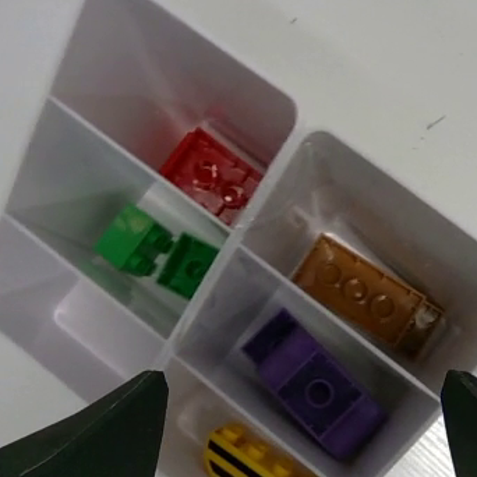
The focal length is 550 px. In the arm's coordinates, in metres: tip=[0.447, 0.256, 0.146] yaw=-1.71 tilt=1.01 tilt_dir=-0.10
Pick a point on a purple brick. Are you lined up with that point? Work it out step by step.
Purple brick: pixel (334, 409)
Spot straight below the gripper: (321, 387)
Gap right in the picture: about 0.006 m
Gap up in the picture: about -0.010 m
Picture right, in the arm's axes = (cos(yaw), sin(yaw)) = (cos(-1.71), sin(-1.71)) = (-0.139, -0.990)
Picture up, in the arm's axes = (-sin(yaw), cos(yaw)) = (0.990, -0.139)
Move = gap right * picture right + gap up * picture up = 0.006 * (-0.139, -0.990) + (-0.010) * (0.990, -0.139) = (-0.011, -0.005) m
Goal = tip + move = (0.447, 0.256) + (-0.011, -0.005) = (0.436, 0.251) m
Distance to move = sqrt((-0.011)^2 + (-0.005)^2) = 0.012 m
Lined up (within 0.02 m)? 0.012 < 0.02, so yes
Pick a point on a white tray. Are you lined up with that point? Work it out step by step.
White tray: pixel (141, 78)
Spot straight below the gripper: (321, 387)
Gap right in the picture: about -0.079 m
Gap up in the picture: about 0.139 m
Picture right, in the arm's axes = (cos(yaw), sin(yaw)) = (cos(-1.71), sin(-1.71)) = (-0.139, -0.990)
Picture up, in the arm's axes = (-sin(yaw), cos(yaw)) = (0.990, -0.139)
Move = gap right * picture right + gap up * picture up = -0.079 * (-0.139, -0.990) + 0.139 * (0.990, -0.139) = (0.149, 0.059) m
Goal = tip + move = (0.447, 0.256) + (0.149, 0.059) = (0.596, 0.315) m
Distance to move = sqrt(0.149^2 + 0.059^2) = 0.160 m
Lined up (within 0.02 m)? 0.160 >= 0.02, so no
